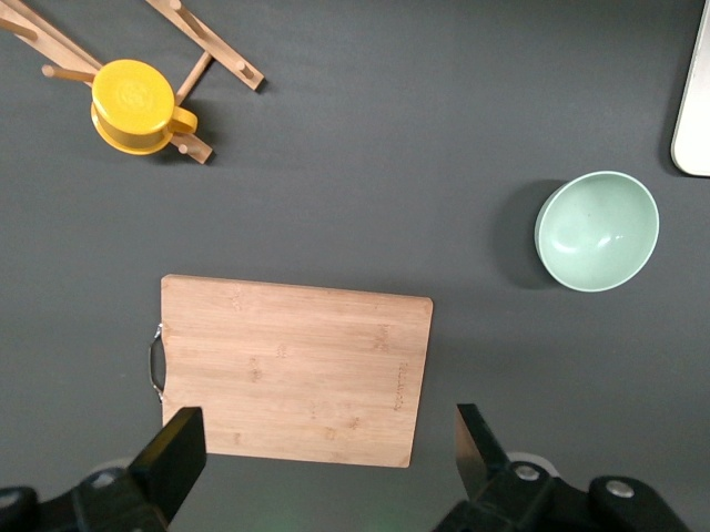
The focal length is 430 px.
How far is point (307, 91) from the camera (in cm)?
48.5
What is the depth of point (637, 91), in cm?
49.2
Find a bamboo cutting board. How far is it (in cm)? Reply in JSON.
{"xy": [296, 371], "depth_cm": 54.7}
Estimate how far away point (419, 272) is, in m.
0.53
